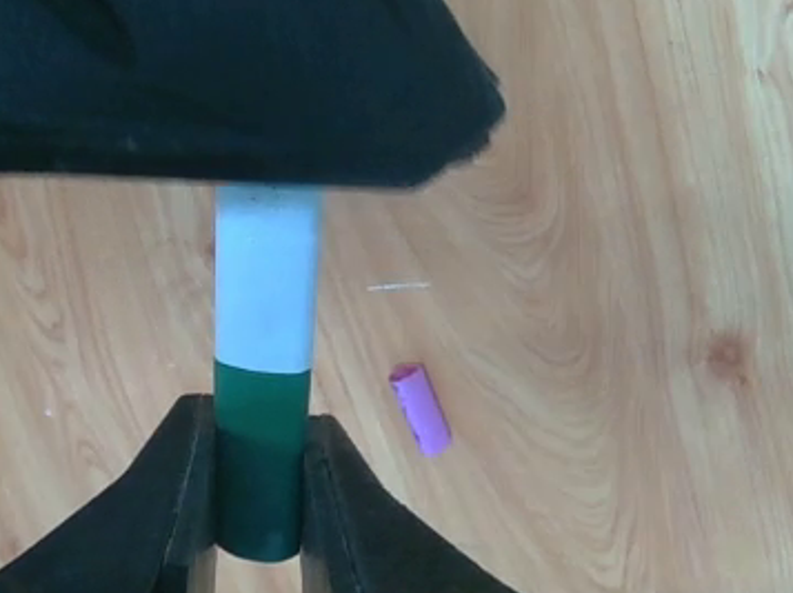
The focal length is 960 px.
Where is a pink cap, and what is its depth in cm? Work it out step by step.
Location: (425, 420)
Edges: (403, 364), (438, 453)
Span in pixels = √((438 - 403)² + (453 - 364)²) = 96 px
Actual span ≈ 3.3 cm
Distance = focal length × actual span / span in pixels = 960 × 3.3 / 96 = 33.0 cm
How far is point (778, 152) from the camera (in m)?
0.26
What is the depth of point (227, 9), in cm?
7.7
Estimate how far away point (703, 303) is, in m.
0.28
